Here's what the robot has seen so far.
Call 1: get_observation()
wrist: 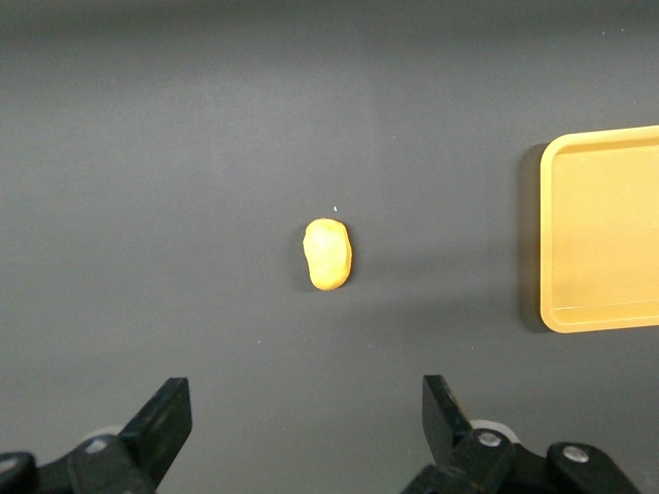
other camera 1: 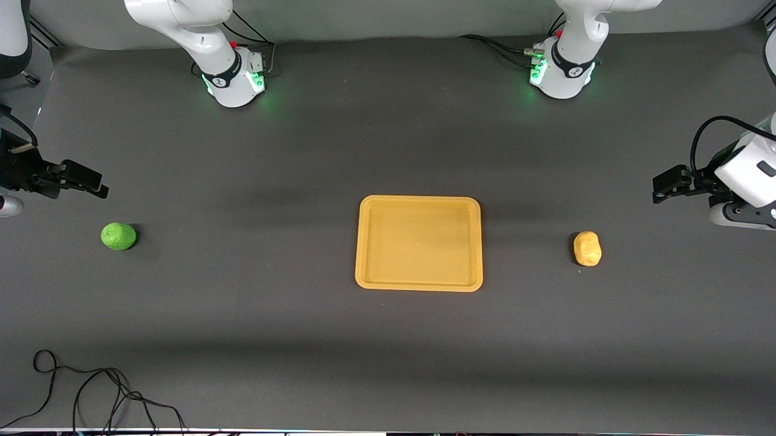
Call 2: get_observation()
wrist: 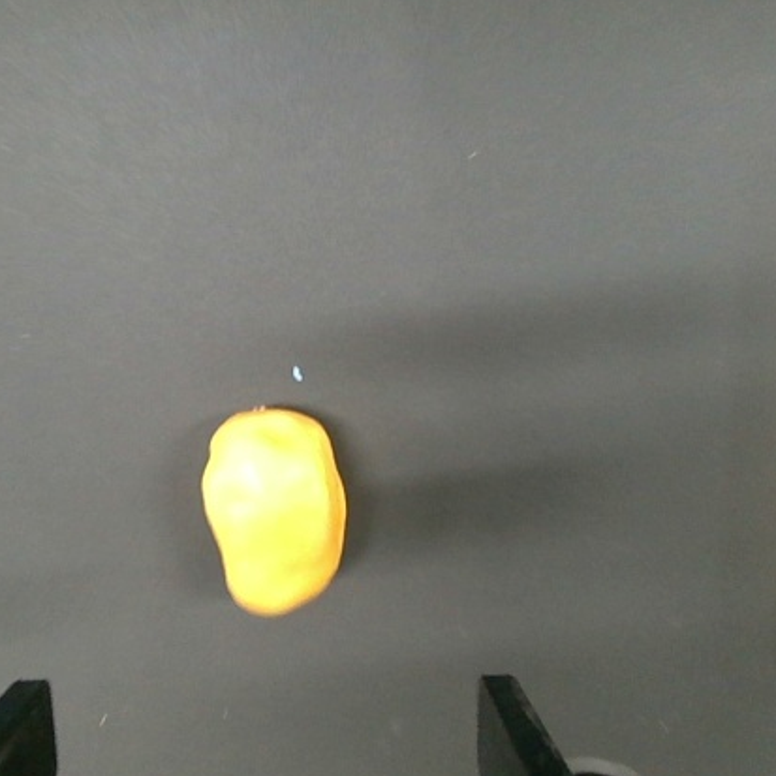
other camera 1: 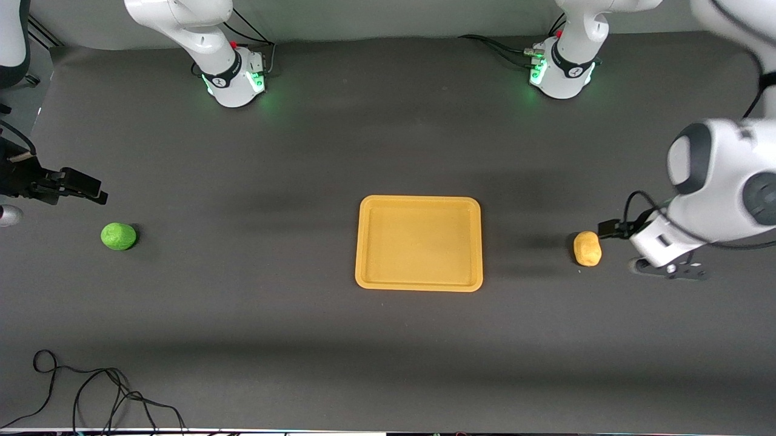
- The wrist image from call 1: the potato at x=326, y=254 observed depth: 49.6 cm.
